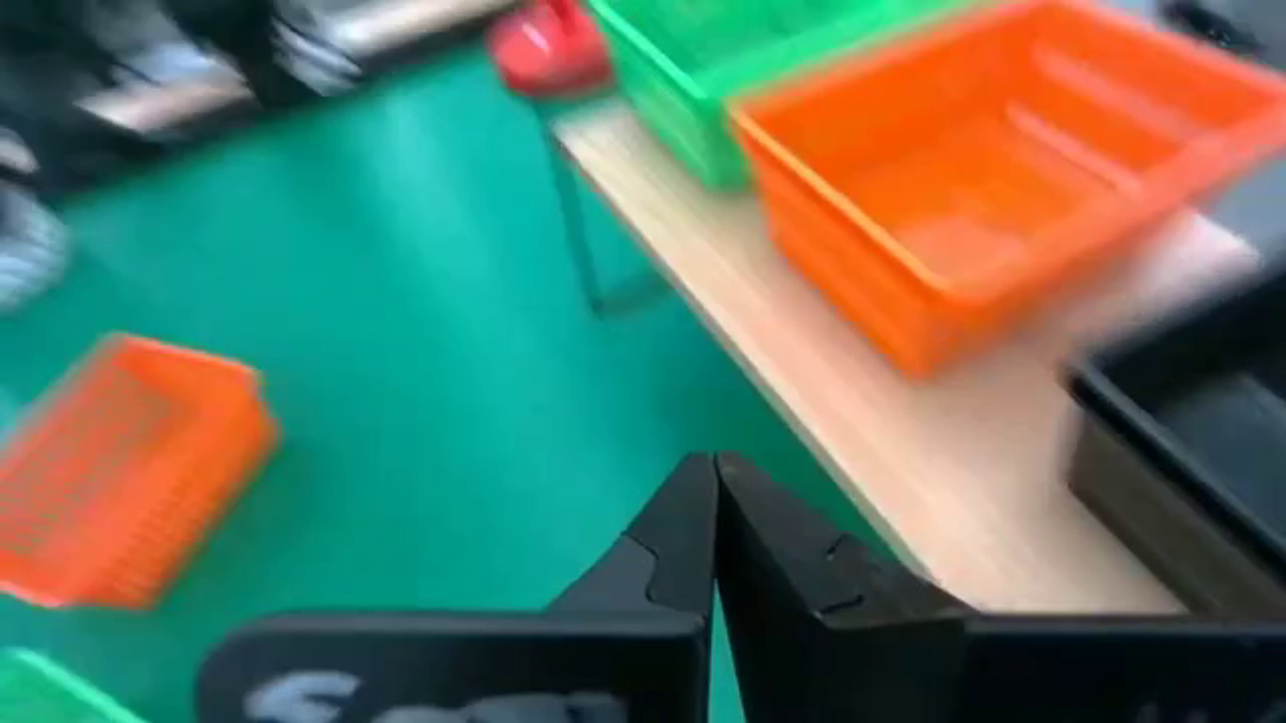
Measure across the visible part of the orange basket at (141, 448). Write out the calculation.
True size ≈ 13.0 cm
Edges: (38, 410), (202, 536)
Size in the image = √((202 − 38)² + (536 − 410)²) = 207 px
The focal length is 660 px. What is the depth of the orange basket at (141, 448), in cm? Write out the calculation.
Depth = focal length × true size ÷ size in the image = 660 × 13.0 ÷ 207 = 41.4 cm
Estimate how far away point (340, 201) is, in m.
0.558
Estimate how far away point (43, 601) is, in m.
0.342
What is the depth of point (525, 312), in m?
0.453
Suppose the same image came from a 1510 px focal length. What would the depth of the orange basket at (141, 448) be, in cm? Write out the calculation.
Depth = focal length × true size ÷ size in the image = 1510 × 13.0 ÷ 207 = 94.8 cm
